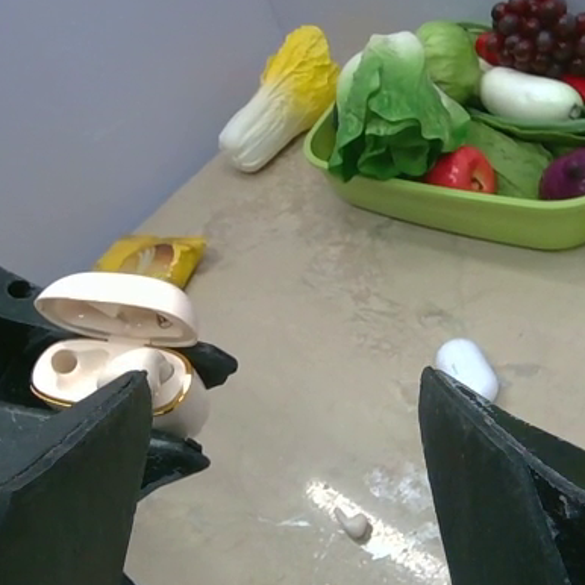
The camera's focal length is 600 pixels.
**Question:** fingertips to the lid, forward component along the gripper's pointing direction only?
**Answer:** 0.029 metres

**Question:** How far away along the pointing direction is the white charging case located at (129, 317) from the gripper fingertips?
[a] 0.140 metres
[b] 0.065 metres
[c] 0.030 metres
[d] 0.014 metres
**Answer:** c

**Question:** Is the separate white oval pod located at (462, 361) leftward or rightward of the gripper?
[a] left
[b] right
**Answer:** b

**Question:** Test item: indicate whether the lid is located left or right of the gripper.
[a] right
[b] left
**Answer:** b

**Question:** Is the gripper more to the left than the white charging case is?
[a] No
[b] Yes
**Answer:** a

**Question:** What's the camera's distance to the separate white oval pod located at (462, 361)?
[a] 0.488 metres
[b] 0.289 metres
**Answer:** a

